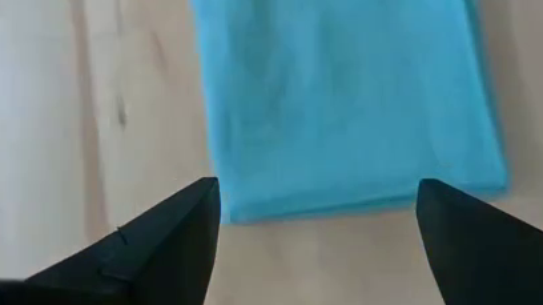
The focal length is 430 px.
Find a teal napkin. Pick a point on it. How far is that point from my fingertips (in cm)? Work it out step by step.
Where the fingertips would meet: at (327, 201), depth ≈ 11.0 cm
Teal napkin: at (350, 111), depth ≈ 19.1 cm
Forward = object depth − fingertip depth = 19.1 − 11.0 = 8.1 cm
Right of the fingertips ≈ 1.8 cm
Down from the fingertips ≈ -2.6 cm
Straight-line distance = √(forward² + right² + down²) = √(8.1² + 1.8² + (-2.6)²) = 8.7 cm
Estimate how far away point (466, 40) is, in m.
0.19
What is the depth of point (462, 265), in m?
0.09
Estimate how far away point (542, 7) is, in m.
0.19
